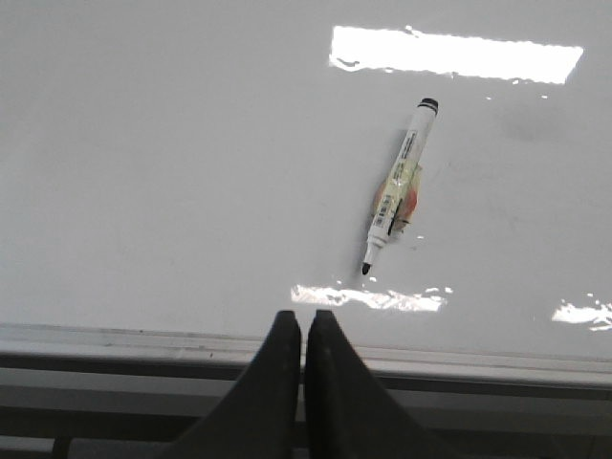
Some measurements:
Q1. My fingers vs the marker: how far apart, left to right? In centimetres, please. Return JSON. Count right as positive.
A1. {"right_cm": 6.6}

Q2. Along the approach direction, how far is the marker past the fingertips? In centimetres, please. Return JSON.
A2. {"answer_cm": 21.2}

